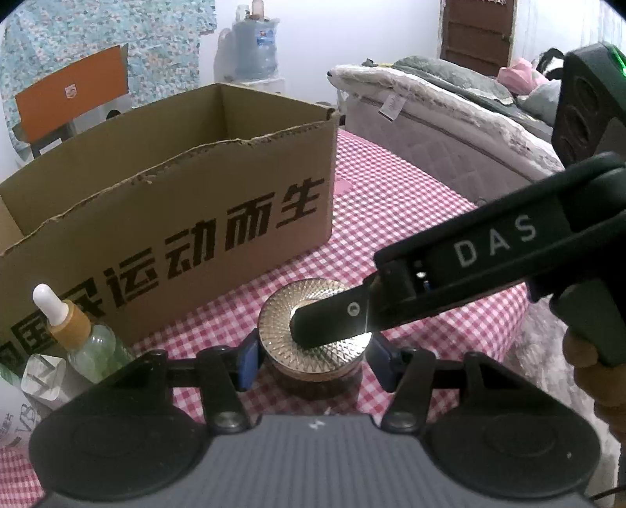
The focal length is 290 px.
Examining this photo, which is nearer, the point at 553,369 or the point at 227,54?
the point at 553,369

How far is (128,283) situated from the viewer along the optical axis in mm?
148

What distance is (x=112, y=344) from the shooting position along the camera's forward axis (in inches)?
4.79

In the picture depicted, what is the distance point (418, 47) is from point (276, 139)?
113.29 inches

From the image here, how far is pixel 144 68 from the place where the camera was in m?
1.16

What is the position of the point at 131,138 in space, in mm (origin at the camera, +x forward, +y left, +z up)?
(265, 212, 148)

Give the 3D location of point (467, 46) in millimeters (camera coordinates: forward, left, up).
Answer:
(1900, -1456, 2114)

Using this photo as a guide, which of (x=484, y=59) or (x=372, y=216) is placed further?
(x=484, y=59)

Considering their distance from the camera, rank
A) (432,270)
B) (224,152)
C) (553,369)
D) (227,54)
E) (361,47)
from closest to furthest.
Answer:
(432,270) < (224,152) < (553,369) < (227,54) < (361,47)

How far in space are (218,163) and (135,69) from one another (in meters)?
1.74

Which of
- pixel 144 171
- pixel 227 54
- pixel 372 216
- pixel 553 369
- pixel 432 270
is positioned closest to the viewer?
pixel 432 270

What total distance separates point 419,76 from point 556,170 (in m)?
0.45

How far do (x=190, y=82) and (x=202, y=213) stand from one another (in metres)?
1.77

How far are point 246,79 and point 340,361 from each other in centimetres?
179.7

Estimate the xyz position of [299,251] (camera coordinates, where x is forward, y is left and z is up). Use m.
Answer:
(0.233, 0.013, 0.012)

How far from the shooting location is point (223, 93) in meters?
0.29

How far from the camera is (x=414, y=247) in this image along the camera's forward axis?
6.6 cm

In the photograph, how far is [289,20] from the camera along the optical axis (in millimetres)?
1385

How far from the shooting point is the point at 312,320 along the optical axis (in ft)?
0.38

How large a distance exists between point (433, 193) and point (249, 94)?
227 millimetres

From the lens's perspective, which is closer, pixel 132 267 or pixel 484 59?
pixel 132 267

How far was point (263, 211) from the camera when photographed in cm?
18.3

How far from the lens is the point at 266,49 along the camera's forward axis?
51.74 inches
